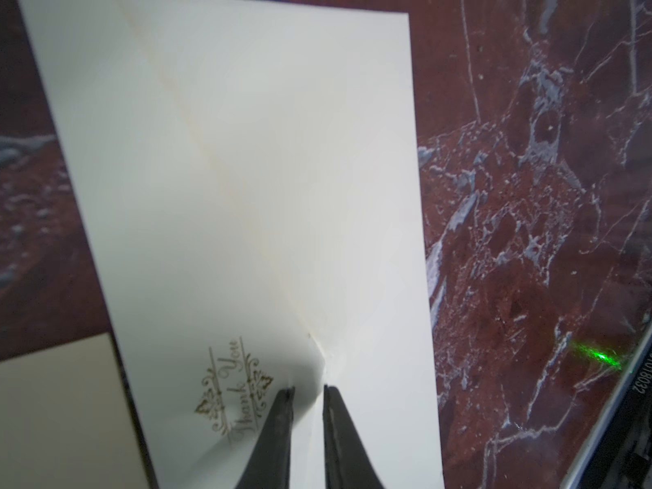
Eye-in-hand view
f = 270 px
**Question:** For this image, determine the depth of the cream paper envelope at (x=254, y=190). Report lengths in meters. A rough figure will do.
**Answer:** Around 0.09 m.

**Question:** Distance to point (x=384, y=318) exceeds distance to point (x=156, y=166) by how much (meters)? A rough figure will do.
**Answer:** Around 0.04 m.

**Question:** Checking: how far is point (x=14, y=320) from my camera right now (meters)? A rough figure will do.
**Answer:** Around 0.06 m.

**Question:** Are the camera and point (x=413, y=209) separated by more than 0.05 m? Reply YES or NO.
**Answer:** YES.

**Question:** How far does point (x=280, y=375) lie from the point of view of this shot (meters)? A rough figure will do.
**Answer:** Around 0.10 m.

**Question:** What depth would a depth sensor at the camera report for point (x=185, y=472) (meters)? A rough figure will do.
**Answer:** Around 0.08 m.

**Question:** From where this photo was taken, how far away is point (x=335, y=78) (meters)? A rough figure will do.
**Answer:** Around 0.09 m.

